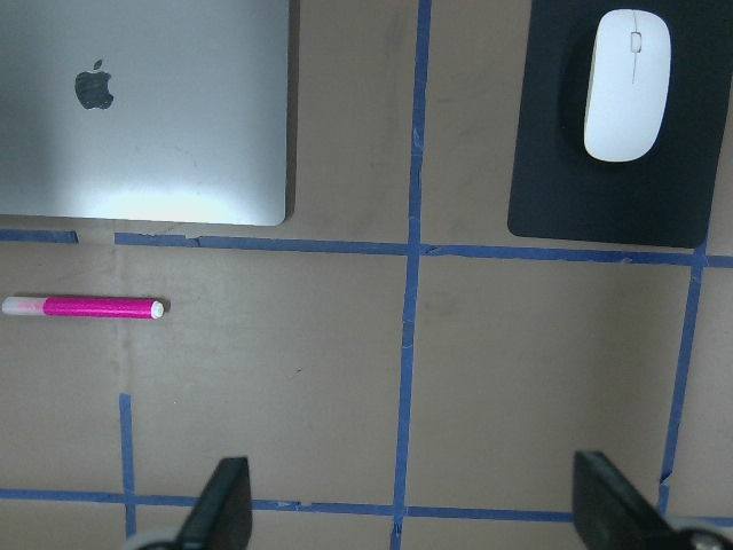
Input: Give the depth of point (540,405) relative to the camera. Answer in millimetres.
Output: around 467 millimetres
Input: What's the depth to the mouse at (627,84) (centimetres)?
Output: around 39.8 centimetres
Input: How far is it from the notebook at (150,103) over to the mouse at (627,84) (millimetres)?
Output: around 366 millimetres
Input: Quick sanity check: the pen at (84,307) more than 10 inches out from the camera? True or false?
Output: true
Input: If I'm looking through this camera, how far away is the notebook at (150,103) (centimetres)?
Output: around 41.9 centimetres
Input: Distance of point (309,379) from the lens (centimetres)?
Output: around 46.5 centimetres
